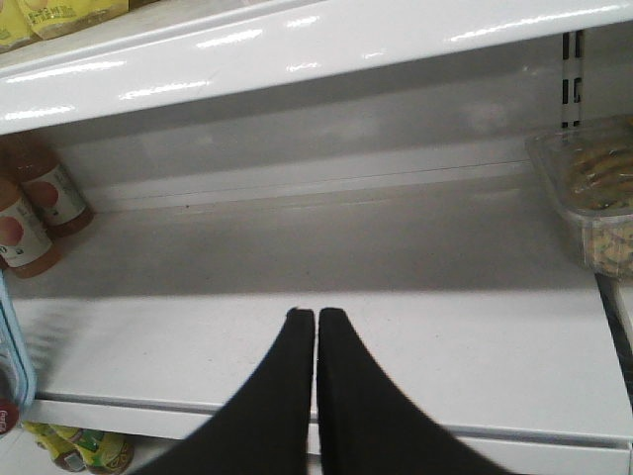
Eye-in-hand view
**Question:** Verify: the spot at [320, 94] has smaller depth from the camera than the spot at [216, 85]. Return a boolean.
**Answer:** false

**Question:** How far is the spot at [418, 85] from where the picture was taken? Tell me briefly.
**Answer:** Close to 557 millimetres.

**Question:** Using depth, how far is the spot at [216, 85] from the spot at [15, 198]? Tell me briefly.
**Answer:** Somewhere around 589 millimetres.

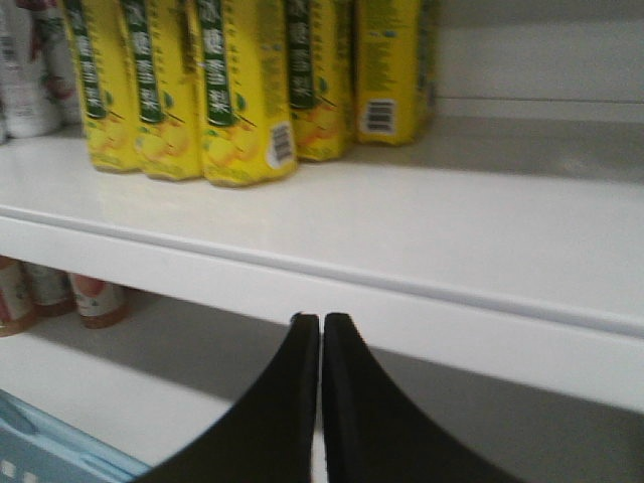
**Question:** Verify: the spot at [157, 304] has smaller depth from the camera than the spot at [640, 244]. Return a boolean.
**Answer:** false

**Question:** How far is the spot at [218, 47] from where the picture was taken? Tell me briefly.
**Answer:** Close to 309 millimetres.

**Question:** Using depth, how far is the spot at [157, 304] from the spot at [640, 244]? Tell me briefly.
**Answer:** Somewhere around 702 millimetres.

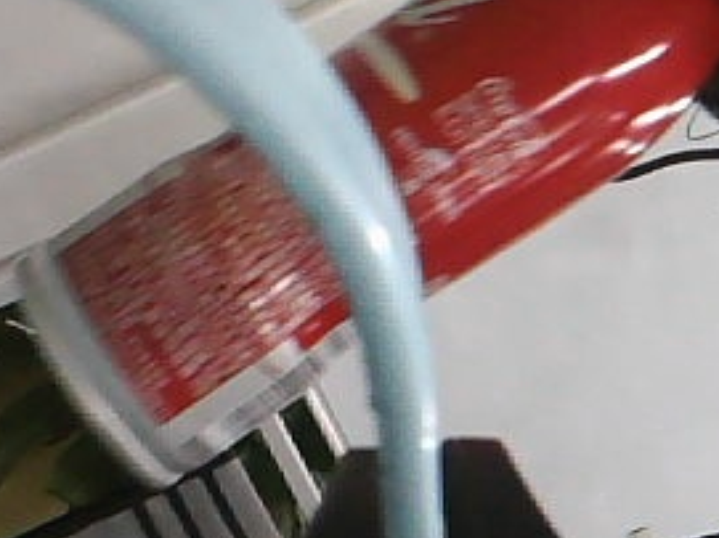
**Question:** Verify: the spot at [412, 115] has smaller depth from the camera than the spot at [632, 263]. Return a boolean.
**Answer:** true

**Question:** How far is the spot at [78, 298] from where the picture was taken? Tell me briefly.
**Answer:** Close to 189 millimetres.

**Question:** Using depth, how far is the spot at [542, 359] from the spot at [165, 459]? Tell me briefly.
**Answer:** Somewhere around 1064 millimetres.

